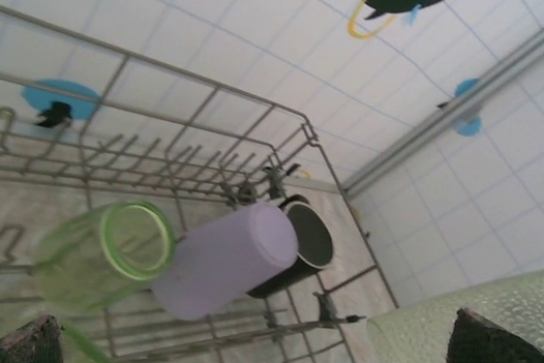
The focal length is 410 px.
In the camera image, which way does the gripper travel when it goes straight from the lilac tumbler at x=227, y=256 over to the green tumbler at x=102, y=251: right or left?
left
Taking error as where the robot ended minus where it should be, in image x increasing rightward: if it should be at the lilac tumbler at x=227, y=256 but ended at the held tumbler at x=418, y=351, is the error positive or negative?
positive
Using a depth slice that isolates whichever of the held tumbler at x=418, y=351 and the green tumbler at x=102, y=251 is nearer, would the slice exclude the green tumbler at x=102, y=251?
yes
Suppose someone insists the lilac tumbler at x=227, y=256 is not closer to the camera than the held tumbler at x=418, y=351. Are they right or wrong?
right
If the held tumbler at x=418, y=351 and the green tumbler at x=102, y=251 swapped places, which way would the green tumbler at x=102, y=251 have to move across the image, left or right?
right
